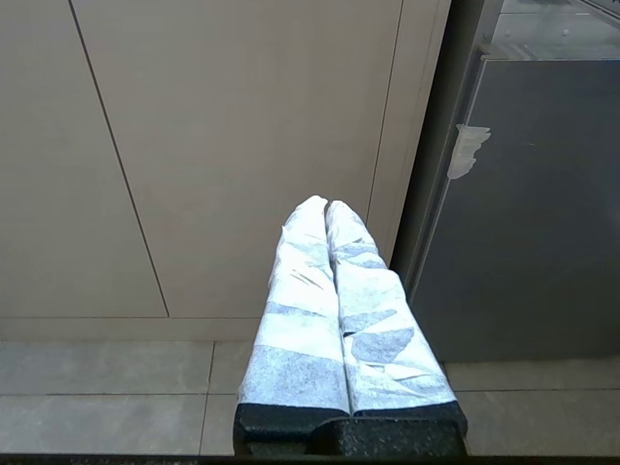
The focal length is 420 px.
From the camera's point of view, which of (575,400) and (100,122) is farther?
(575,400)

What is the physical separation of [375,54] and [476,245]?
15.62 inches

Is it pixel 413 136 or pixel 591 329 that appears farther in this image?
pixel 591 329

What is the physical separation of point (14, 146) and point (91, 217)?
174mm

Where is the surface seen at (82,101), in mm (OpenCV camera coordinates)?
(-349, -200, 630)

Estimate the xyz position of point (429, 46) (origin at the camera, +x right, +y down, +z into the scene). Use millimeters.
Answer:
(173, -273, 634)

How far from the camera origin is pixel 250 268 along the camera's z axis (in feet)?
3.027

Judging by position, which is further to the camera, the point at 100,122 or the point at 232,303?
the point at 232,303

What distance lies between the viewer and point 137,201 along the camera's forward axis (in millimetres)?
769

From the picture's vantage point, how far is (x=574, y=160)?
686 mm

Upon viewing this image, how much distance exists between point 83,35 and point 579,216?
84.8cm

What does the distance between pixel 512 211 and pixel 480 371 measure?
1.771ft

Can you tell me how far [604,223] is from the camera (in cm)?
79.2

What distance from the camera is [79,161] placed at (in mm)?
698

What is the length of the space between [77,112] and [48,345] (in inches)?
26.87

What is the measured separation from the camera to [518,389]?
1.078m

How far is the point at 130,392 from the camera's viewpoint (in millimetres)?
965

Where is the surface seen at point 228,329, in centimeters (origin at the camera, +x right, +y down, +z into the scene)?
(-21.3, 24.9, 107.3)

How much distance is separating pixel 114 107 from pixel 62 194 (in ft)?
0.701

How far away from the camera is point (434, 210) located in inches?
29.92

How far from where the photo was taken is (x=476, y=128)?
0.634m
